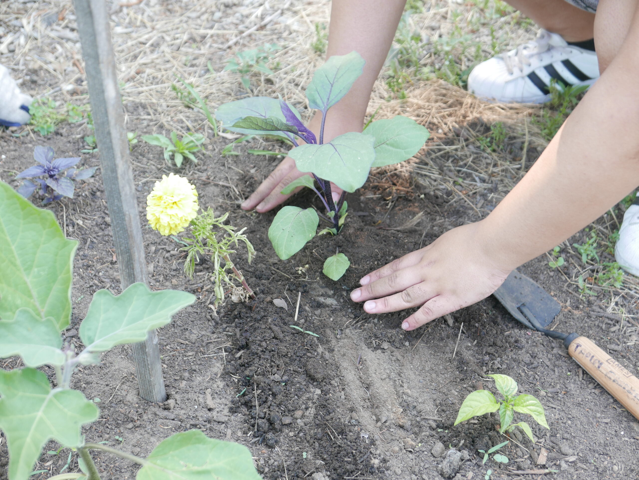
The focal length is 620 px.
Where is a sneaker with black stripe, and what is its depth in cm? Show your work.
Pixel: (533, 71)
Endpoints: (468, 86), (596, 57)
Size in the image = sqrt((596 - 468)**2 + (86 - 57)**2) = 131 px
Real size ~ 23.5 cm
Distance = focal length * real size / size in the image = 620 * 23.5 / 131 = 111.2 cm
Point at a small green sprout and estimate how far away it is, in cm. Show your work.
Pixel: (503, 406)
Endpoints: (464, 400), (543, 411)
Size in the image = sqrt((543 - 464)**2 + (411 - 400)**2) = 80 px
Real size ~ 8.8 cm
Distance = focal length * real size / size in the image = 620 * 8.8 / 80 = 68.2 cm
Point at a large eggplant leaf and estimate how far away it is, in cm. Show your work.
Pixel: (128, 315)
Endpoints: (80, 333), (190, 293)
Size in the image = sqrt((190 - 80)**2 + (333 - 293)**2) = 117 px
Real size ~ 9.8 cm
Distance = focal length * real size / size in the image = 620 * 9.8 / 117 = 51.9 cm
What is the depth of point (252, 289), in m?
0.800
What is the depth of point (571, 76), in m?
1.109
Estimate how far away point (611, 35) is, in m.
0.753
